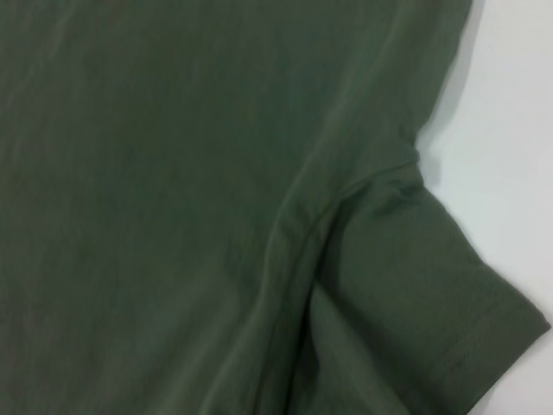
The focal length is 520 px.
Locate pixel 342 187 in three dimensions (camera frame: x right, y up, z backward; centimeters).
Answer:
(2.9, 1.0, -25.1)

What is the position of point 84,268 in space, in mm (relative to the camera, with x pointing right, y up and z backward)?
(-99, -30, -263)

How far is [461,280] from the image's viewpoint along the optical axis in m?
0.226

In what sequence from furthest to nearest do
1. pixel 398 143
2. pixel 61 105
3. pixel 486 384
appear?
pixel 61 105, pixel 398 143, pixel 486 384

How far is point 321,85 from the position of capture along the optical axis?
0.285 metres

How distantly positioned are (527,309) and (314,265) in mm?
90

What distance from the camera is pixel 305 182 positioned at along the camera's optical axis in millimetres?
255

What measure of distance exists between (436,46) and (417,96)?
3.4 cm

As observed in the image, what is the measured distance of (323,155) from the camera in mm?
261

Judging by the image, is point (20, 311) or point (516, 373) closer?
point (516, 373)

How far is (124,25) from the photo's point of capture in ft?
1.106

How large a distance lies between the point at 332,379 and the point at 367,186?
0.089 meters

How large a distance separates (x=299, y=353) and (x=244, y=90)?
14.8cm

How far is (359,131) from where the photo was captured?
10.24 inches

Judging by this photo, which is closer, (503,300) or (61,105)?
(503,300)

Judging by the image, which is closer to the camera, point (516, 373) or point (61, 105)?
point (516, 373)

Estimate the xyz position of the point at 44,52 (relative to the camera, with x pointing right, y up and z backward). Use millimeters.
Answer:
(-153, 101, -341)

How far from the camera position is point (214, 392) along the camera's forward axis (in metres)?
0.223

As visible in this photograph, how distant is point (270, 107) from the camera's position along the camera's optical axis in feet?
0.936

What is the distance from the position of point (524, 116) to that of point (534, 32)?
5.4cm

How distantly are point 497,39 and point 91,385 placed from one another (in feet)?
0.864

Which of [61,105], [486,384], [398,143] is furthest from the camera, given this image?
[61,105]

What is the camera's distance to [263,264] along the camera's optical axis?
0.244 m
